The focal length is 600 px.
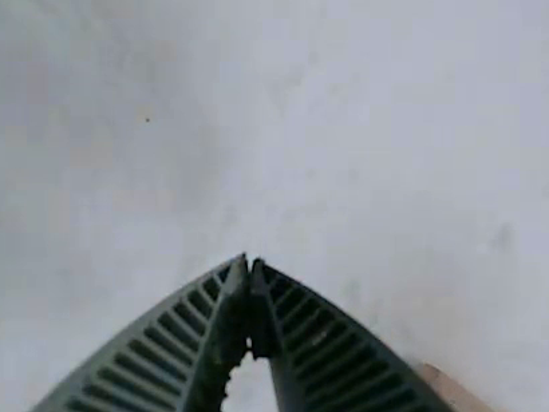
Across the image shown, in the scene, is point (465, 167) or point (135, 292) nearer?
point (135, 292)

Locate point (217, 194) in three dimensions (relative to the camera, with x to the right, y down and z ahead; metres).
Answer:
(-0.016, -0.003, 0.173)

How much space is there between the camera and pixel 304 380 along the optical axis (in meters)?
0.10

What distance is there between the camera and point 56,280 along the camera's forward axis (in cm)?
16.2

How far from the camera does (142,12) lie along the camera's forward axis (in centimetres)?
16.9

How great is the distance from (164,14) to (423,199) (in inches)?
3.79

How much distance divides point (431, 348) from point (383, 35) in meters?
0.10

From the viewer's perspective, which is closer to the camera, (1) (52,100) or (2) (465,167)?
(1) (52,100)

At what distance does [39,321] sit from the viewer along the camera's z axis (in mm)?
161

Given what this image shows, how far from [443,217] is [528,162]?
0.04 m

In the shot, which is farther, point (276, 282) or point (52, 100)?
point (52, 100)

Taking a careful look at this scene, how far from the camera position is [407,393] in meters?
0.09

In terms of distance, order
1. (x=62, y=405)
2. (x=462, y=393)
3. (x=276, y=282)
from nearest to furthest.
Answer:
1. (x=62, y=405)
2. (x=276, y=282)
3. (x=462, y=393)

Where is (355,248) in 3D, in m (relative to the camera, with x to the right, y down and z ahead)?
(0.024, 0.013, 0.183)

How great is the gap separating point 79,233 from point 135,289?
0.070ft

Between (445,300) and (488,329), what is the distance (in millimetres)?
18

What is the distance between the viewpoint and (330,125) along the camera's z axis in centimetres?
18.2

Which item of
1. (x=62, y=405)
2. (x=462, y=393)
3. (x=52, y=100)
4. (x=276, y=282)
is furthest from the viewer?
(x=462, y=393)

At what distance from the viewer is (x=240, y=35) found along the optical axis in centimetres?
17.6

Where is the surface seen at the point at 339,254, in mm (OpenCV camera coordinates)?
(19, 15, 182)

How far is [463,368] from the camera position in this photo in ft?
0.62

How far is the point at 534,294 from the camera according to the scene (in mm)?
197

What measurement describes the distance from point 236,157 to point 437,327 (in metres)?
0.08
